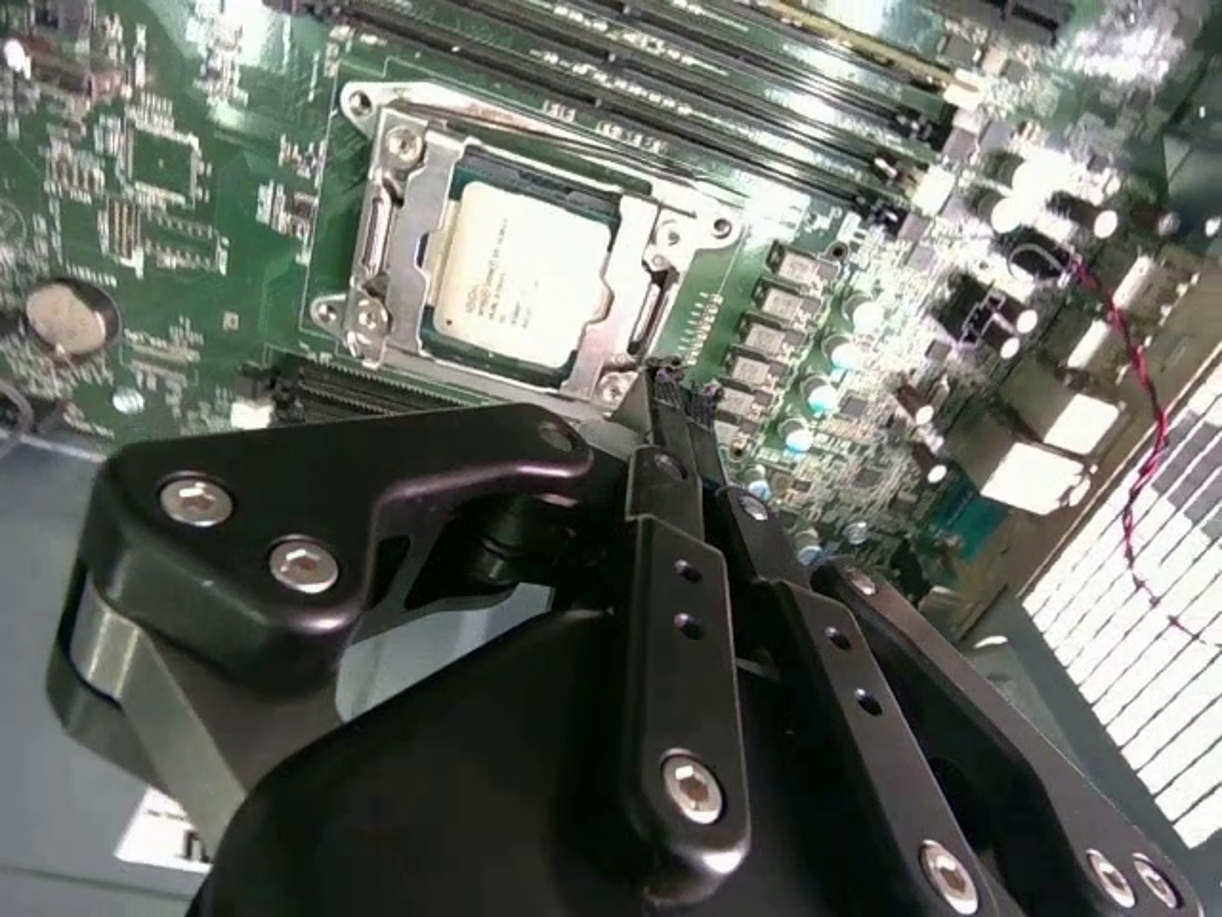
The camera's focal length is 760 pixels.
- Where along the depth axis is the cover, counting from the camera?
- 19.9 cm
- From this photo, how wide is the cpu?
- 4.4 cm
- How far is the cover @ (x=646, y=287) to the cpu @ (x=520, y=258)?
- 3.3 cm
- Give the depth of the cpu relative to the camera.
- 19.3 cm
